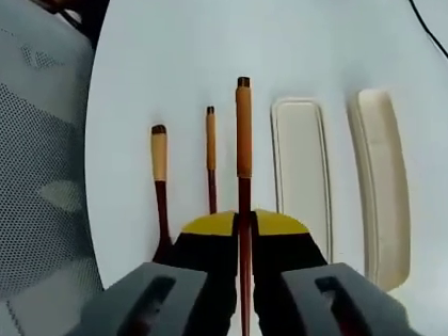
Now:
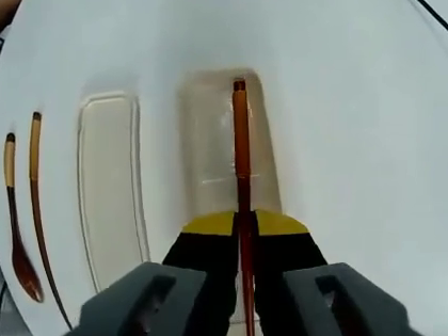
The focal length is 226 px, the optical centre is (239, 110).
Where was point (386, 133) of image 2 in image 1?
[432, 132]
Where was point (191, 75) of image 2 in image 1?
[348, 94]
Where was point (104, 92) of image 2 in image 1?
[290, 99]
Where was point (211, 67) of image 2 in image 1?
[357, 91]
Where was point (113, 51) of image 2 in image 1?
[288, 69]
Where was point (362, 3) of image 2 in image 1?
[416, 54]
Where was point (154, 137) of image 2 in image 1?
[335, 132]
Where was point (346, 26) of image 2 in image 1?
[411, 70]
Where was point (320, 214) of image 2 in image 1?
[410, 173]
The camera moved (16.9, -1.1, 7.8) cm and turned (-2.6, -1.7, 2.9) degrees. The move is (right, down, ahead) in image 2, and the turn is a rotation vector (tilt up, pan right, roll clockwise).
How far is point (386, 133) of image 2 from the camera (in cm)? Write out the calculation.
Match in image 1: (432, 132)
Lens distortion: too large to triangulate
Depth ≈ 14.6 cm
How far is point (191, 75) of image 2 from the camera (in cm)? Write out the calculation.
Match in image 1: (348, 94)
Lens distortion: too large to triangulate
Depth ≈ 16.0 cm
